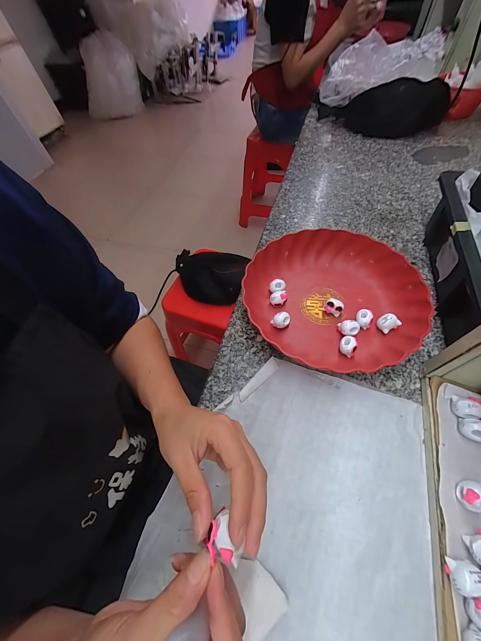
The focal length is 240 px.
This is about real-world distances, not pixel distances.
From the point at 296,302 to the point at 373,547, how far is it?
0.28 metres

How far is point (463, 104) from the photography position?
27.04 inches

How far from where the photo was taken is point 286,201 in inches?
21.40

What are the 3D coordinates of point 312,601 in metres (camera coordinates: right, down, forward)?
(0.062, 0.241, 0.207)

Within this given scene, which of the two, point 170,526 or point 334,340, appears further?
point 334,340

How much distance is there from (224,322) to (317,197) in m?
0.38

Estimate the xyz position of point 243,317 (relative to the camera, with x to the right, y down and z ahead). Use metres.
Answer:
(0.005, -0.005, 0.376)

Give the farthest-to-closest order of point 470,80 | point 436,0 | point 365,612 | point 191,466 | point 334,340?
point 436,0 > point 470,80 > point 334,340 > point 365,612 > point 191,466

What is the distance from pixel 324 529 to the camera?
0.763 feet

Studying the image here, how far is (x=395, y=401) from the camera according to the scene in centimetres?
28.7

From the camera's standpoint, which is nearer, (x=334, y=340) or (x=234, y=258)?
(x=334, y=340)

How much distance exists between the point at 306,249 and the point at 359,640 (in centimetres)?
44.1

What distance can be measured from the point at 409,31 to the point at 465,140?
1307 mm

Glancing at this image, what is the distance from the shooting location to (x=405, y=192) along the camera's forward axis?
539 millimetres

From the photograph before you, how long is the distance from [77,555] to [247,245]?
1878mm

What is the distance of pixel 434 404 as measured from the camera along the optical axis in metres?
0.27

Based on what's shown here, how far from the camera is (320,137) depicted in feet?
2.36

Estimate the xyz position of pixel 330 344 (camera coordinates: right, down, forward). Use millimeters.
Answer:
(125, 34, 335)

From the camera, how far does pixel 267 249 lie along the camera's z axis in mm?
385

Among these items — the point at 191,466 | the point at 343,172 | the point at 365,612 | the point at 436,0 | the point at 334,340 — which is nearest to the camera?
the point at 191,466

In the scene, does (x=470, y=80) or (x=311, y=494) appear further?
(x=470, y=80)

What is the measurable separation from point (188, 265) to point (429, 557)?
75.7 cm

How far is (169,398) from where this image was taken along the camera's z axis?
236mm
